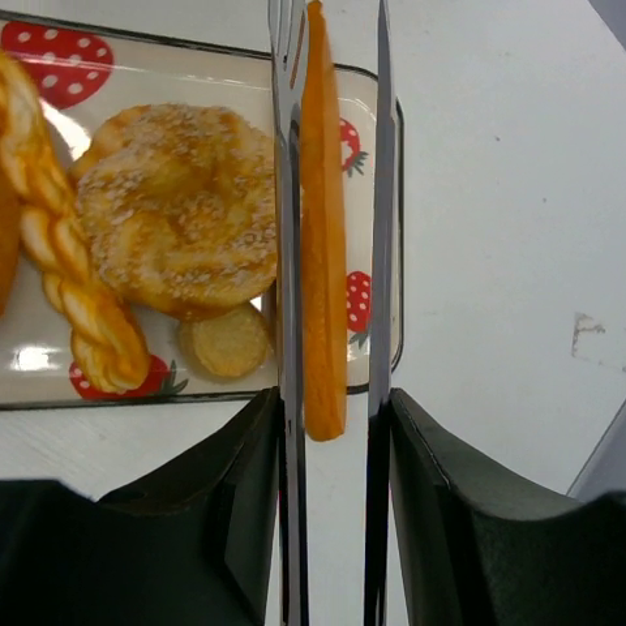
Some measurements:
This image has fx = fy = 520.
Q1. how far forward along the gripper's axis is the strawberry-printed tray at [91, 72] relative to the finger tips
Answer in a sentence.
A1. The fingertips would come level with the strawberry-printed tray at [91, 72] after a forward move of 289 millimetres.

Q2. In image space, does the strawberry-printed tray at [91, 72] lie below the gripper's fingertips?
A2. No.

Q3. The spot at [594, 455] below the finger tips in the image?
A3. Yes.

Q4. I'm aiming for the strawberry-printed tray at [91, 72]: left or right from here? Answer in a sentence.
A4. In the photo, the strawberry-printed tray at [91, 72] is found to the left of the gripper.

